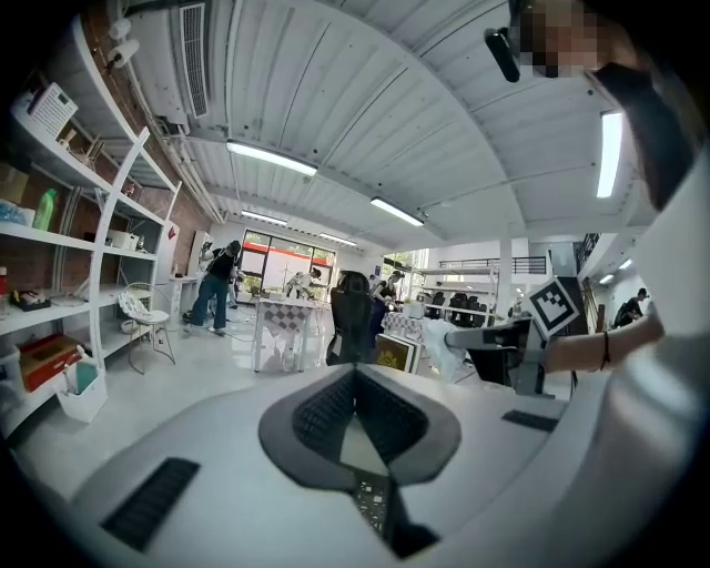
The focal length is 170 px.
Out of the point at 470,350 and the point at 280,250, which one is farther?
the point at 280,250

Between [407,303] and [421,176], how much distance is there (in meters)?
1.99

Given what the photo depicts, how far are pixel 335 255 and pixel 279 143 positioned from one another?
329.4 centimetres

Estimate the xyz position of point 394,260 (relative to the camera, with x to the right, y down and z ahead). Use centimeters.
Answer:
(123.3, -68.7, 495.5)

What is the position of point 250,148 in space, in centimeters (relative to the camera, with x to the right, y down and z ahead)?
(-121.5, -158.6, 145.7)

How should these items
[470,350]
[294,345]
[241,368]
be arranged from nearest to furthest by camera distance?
[470,350], [241,368], [294,345]

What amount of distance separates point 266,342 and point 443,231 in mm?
4462

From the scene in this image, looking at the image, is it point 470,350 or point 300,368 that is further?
point 300,368

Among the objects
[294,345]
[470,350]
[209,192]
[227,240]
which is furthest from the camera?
[227,240]

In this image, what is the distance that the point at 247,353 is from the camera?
1883 millimetres

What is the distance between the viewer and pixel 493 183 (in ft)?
5.97

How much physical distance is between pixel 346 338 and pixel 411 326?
1495 millimetres

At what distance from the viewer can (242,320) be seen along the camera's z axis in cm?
321.4

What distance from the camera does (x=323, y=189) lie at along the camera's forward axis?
2952 mm

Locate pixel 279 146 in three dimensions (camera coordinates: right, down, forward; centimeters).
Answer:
(-107.3, -195.7, 189.5)

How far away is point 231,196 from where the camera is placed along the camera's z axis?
10.151 feet

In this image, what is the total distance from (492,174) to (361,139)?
6.021ft

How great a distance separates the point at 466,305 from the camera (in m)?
3.48

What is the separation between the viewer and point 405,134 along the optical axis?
1.52 meters

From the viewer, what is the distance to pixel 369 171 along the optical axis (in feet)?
7.50

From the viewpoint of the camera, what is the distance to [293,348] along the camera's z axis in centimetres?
233.3

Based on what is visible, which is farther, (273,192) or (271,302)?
(273,192)

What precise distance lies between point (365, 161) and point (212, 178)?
3221 millimetres
